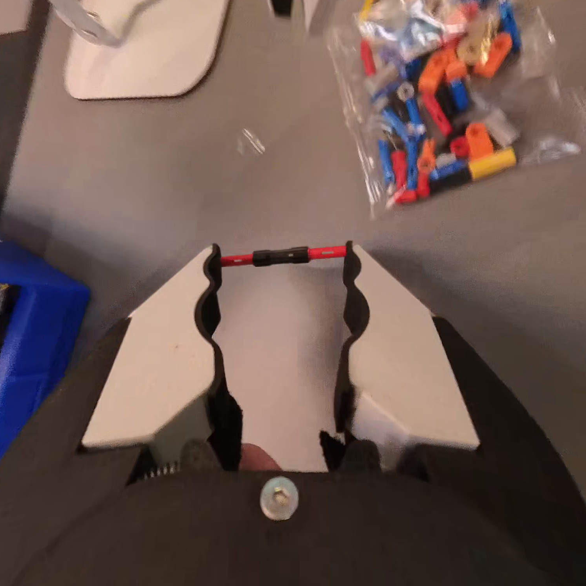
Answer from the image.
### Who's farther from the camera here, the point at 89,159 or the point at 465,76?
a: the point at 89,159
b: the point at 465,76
a

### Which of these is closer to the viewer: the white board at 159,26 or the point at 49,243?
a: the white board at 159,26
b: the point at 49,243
a

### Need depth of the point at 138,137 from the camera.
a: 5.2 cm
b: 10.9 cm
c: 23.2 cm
c

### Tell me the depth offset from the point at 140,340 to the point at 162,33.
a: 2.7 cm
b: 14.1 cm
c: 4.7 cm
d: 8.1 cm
b

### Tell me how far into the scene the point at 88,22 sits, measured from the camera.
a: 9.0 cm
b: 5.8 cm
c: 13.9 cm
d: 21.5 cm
d

